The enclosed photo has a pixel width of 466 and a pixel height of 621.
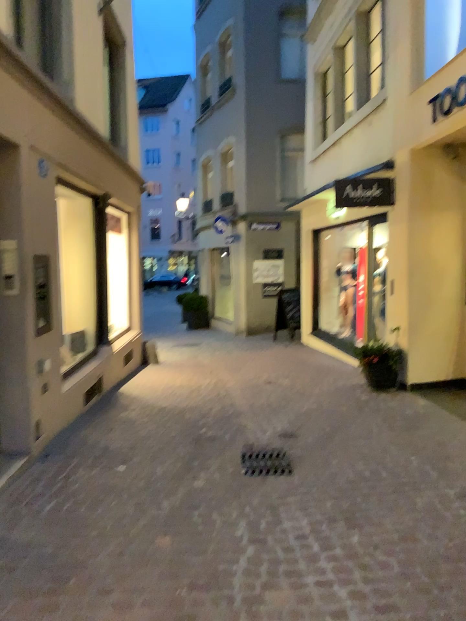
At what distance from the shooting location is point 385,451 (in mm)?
4035

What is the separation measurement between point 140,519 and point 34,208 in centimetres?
254

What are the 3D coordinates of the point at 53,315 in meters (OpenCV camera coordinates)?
(-1.55, 0.10, 4.46)

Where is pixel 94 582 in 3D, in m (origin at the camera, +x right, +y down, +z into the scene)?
(-0.61, 1.25, 2.31)

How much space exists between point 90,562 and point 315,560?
108 cm

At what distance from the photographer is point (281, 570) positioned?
240 centimetres

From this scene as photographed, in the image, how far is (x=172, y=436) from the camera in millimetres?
4461

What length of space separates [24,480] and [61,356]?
1241 millimetres

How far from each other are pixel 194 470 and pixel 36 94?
10.4ft

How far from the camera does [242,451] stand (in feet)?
13.5

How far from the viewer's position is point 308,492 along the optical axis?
11.1 feet

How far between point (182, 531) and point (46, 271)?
2555mm

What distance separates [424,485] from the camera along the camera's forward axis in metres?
3.32

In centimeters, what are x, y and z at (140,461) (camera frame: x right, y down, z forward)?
(-69, 119, 390)

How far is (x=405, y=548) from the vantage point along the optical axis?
2568 millimetres

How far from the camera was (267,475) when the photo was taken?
12.2 ft

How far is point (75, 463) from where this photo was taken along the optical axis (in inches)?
151
